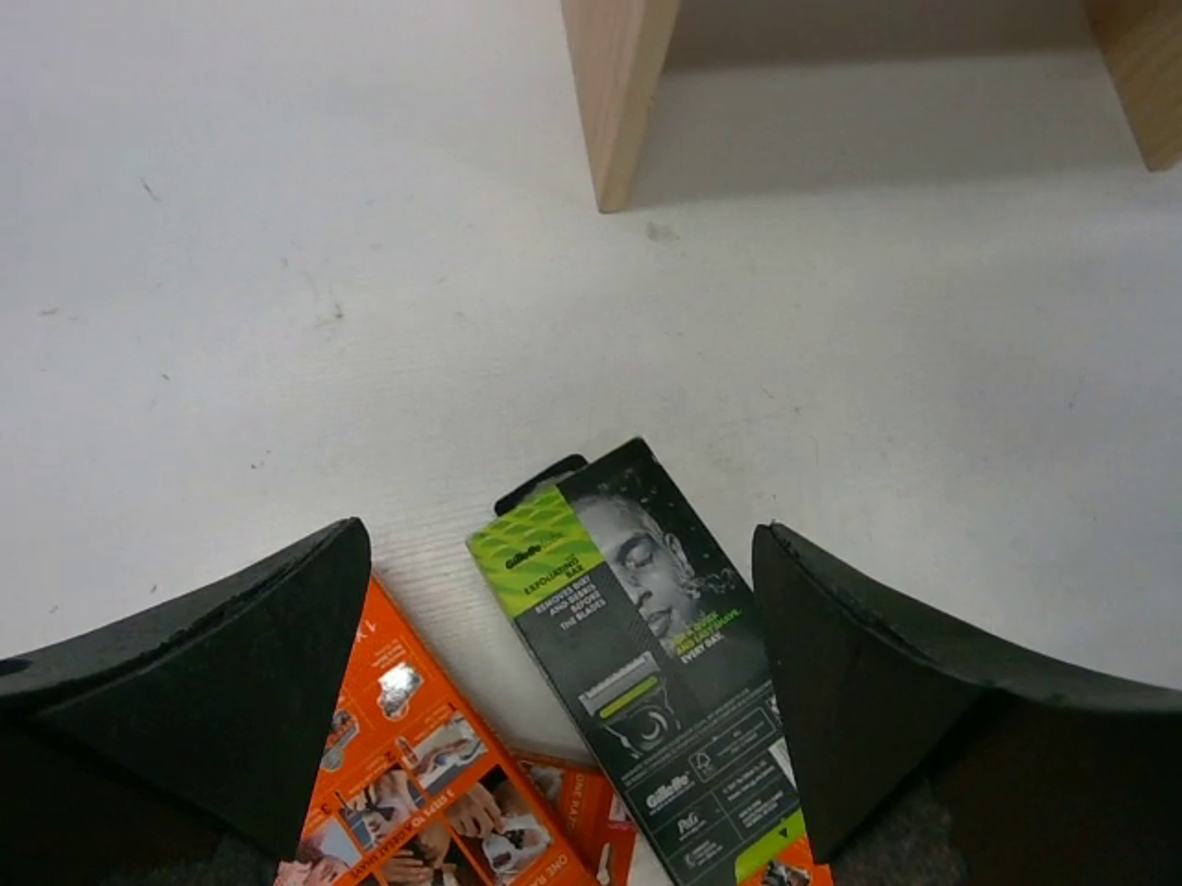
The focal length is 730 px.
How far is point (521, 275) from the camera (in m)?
0.423
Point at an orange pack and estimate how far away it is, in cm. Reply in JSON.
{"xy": [420, 798], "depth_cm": 30.2}
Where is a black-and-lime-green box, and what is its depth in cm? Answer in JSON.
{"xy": [625, 600], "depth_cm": 32.0}
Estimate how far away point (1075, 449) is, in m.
0.431
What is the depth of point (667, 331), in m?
0.424
